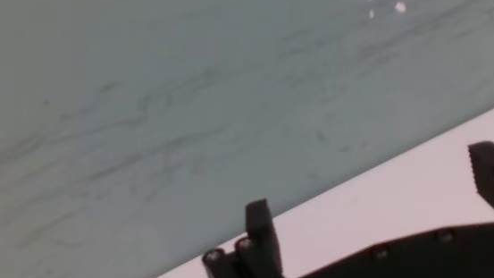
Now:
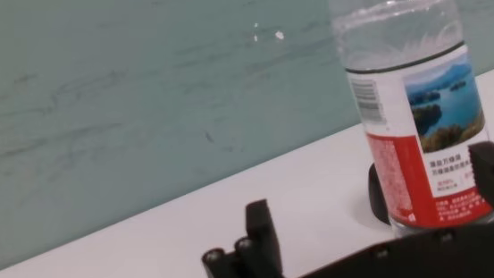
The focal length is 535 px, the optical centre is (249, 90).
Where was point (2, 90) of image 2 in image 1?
[83, 104]
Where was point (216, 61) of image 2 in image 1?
[325, 46]
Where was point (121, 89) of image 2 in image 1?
[217, 90]
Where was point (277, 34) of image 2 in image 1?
[397, 6]
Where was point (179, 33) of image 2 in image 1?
[279, 17]
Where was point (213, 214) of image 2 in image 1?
[345, 239]
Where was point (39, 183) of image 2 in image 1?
[134, 206]
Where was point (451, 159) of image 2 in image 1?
out of view
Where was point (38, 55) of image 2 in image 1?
[120, 60]
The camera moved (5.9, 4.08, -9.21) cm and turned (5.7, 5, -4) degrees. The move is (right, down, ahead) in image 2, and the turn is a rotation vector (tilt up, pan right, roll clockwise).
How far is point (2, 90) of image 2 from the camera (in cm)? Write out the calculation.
In image 1: (83, 104)
Lens distortion: small
Corrected for the turn = (83, 104) rotated by (-5.7, -5, 4) degrees = (26, 145)
Shift in y = 145 - 90 = 55 px
Pixels from centre = 145 - 90 = 55 px
Depth = (focal length * move down - pixels from centre * move ahead) / shift = (535 * 4.08 - 55 * (-9.21)) / 55 = (2182.8 - (-506.55)) / 55 = 2689.35 / 55 = 48.9 cm
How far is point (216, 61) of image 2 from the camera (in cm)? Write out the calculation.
In image 1: (325, 46)
Lens distortion: small
Corrected for the turn = (325, 46) rotated by (-5.7, -5, 4) degrees = (279, 103)
Shift in x = 279 - 216 = 63 px
Pixels from centre = 279 - 249 = 30 px
Depth = (focal length * move right - pixels from centre * move ahead) / shift = (535 * 5.9 - 30 * (-9.21)) / 63 = (3156.5 - (-276.3)) / 63 = 3432.8 / 63 = 54.5 cm
